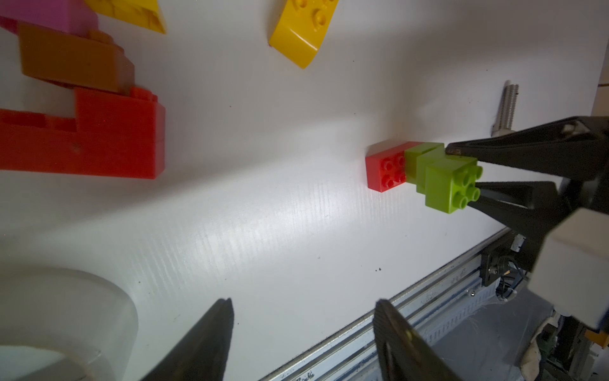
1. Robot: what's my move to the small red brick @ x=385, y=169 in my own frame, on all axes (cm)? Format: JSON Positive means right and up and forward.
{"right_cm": 7.5, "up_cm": 1.6, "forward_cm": 12.1}
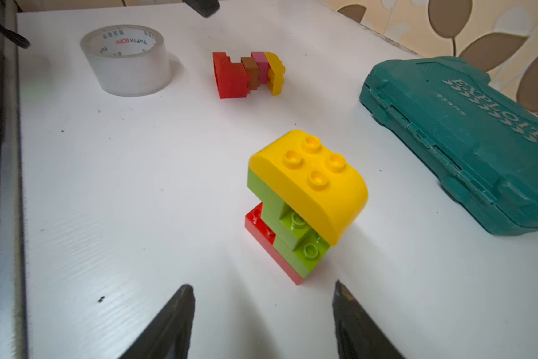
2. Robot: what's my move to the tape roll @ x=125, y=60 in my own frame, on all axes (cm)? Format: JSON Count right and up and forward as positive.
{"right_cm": -17.3, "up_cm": 9.8, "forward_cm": 22.5}
